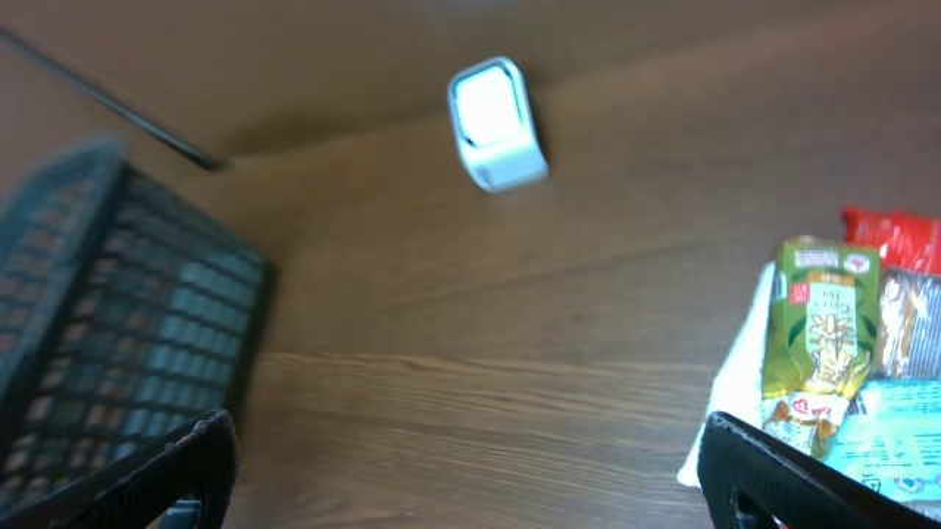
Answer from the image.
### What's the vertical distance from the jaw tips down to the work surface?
0.368 metres.

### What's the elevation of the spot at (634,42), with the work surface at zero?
0.020 metres.

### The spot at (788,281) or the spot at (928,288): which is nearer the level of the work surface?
The spot at (928,288).

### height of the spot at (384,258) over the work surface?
0.000 metres.

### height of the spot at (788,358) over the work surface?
0.082 metres.

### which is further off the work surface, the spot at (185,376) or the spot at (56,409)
The spot at (56,409).

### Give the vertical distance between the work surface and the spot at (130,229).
0.233 metres.

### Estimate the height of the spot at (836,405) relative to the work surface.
0.084 metres.

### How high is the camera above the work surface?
0.457 metres.

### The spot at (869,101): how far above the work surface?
0.000 metres.

